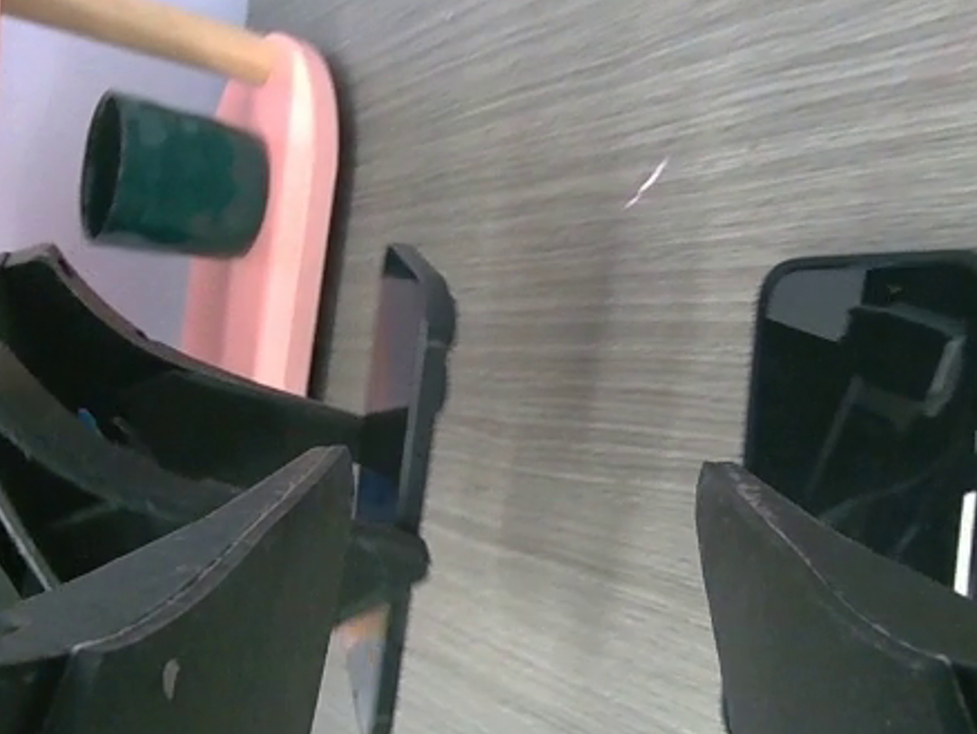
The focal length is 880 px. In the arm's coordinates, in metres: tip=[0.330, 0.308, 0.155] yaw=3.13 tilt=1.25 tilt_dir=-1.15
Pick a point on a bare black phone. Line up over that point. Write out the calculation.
Bare black phone: pixel (886, 353)
Going straight down, the gripper lands at: (903, 497)
Offset right in the image ≈ -0.001 m
Offset up in the image ≈ 0.038 m
Image right, in the arm's axes = (cos(yaw), sin(yaw)) = (cos(3.13), sin(3.13)) = (-1.000, 0.012)
Image up, in the arm's axes = (-sin(yaw), cos(yaw)) = (-0.012, -1.000)
Move = offset right * image right + offset up * image up = -0.001 * (-1.000, 0.012) + 0.038 * (-0.012, -1.000) = (0.001, -0.038) m
Goal = tip + move = (0.330, 0.308) + (0.001, -0.038) = (0.331, 0.270) m
Distance to move = sqrt(0.001^2 + (-0.038)^2) = 0.038 m
Lined up already (within 0.02 m)? 0.038 >= 0.02, so no
